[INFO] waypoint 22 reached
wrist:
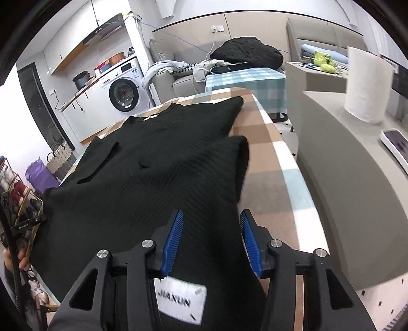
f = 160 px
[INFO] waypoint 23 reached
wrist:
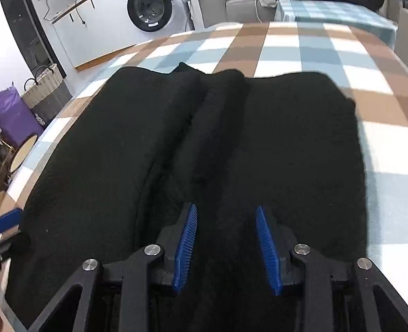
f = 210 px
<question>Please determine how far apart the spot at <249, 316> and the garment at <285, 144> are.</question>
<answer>132 millimeters</answer>
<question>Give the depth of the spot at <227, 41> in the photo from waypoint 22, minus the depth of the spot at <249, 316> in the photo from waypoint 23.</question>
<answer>1391 millimeters</answer>
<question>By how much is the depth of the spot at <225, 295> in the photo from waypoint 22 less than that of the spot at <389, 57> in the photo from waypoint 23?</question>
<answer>133 millimeters</answer>
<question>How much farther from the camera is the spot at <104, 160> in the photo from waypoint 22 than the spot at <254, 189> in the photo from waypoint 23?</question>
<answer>182 millimeters</answer>
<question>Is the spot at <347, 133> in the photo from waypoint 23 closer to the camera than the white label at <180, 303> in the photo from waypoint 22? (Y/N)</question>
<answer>N</answer>
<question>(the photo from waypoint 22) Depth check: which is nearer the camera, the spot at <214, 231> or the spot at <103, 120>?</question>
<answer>the spot at <214, 231></answer>
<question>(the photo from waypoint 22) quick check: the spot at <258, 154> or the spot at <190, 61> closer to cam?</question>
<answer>the spot at <258, 154></answer>
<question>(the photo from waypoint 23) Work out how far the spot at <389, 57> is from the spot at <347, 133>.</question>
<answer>300 millimeters</answer>
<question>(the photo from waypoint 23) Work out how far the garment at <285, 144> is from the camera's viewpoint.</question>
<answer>166 millimeters</answer>
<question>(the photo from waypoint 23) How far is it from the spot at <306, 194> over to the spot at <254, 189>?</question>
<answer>38 millimeters</answer>
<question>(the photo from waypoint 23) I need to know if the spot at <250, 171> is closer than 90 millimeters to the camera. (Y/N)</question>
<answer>N</answer>
